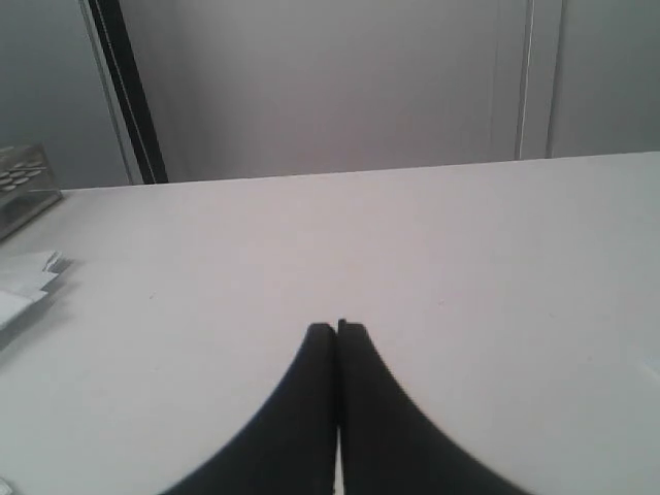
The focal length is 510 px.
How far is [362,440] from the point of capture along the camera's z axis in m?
0.072

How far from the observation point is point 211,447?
33.3 cm

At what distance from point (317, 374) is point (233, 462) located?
0.088ft

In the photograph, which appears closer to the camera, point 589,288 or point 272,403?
point 272,403

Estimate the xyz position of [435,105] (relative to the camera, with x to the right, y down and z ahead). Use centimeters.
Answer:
(19.5, -21.7, 93.0)

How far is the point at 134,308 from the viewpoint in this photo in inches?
19.10

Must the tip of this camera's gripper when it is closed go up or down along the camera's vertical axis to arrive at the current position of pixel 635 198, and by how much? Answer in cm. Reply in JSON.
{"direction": "up", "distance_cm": 6.2}

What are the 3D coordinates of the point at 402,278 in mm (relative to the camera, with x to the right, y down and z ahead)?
(71, 53, 489)

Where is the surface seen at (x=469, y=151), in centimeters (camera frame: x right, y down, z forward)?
(26.7, -13.9, 96.4)

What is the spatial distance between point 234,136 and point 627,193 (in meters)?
0.670

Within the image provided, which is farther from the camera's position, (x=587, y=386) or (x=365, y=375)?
(x=587, y=386)

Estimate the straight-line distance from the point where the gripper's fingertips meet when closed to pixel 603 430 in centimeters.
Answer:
27.6

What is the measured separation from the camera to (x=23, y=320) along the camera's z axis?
19.08 inches

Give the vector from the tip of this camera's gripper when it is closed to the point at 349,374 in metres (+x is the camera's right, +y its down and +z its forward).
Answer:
(0.002, -0.005, -0.029)

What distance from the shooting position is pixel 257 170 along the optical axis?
3.333ft

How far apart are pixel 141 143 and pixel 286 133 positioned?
271mm

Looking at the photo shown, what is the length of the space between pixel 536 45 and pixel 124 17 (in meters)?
0.714

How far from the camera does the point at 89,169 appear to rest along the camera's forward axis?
961 millimetres

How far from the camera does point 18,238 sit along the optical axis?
2.136ft

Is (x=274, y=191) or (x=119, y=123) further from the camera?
(x=119, y=123)

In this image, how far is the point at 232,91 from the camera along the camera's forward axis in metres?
0.944

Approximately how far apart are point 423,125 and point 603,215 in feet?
1.445

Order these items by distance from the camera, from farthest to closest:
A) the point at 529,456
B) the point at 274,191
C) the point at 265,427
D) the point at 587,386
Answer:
the point at 274,191, the point at 587,386, the point at 529,456, the point at 265,427

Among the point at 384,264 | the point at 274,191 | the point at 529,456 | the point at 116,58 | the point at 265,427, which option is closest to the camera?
the point at 265,427

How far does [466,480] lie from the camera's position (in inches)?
2.40

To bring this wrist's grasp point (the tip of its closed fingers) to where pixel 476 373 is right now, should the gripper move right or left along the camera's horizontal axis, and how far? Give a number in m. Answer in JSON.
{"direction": "right", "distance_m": 0.105}

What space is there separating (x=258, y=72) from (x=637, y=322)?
0.732 meters
